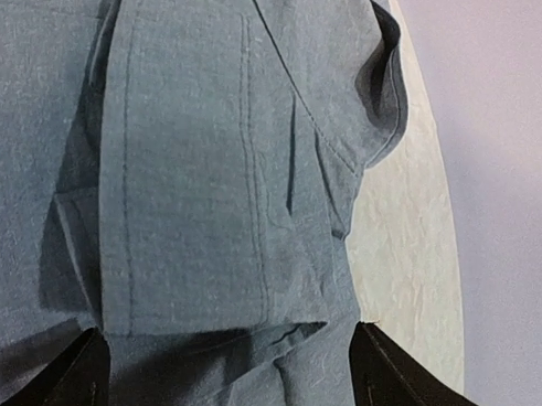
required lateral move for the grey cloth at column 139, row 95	Left
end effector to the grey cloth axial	3.9 centimetres
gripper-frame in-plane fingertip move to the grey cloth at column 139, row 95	Left 2.6 centimetres / up 5.9 centimetres
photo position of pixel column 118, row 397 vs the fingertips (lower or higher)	Lower
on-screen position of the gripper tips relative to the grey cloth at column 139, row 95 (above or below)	Below
